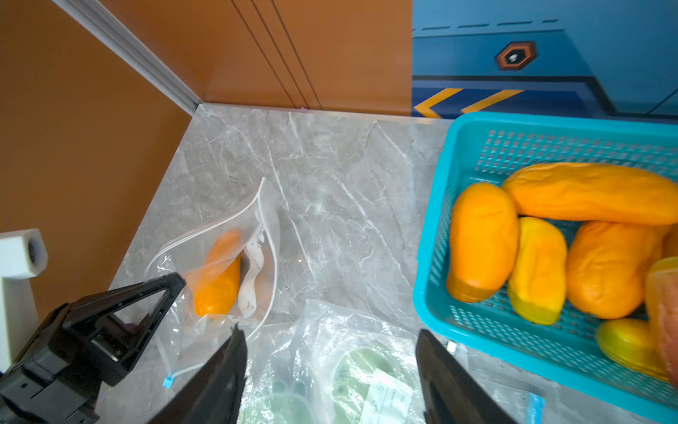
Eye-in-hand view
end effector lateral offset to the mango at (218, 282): left 18.5 cm
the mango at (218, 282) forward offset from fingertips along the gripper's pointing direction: 22.9 cm
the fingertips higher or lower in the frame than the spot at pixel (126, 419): higher
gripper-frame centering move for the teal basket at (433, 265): right 12.8 cm / down 10.8 cm
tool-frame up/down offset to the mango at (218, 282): down 18.5 cm
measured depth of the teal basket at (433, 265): 30.2 cm
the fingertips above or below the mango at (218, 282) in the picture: below
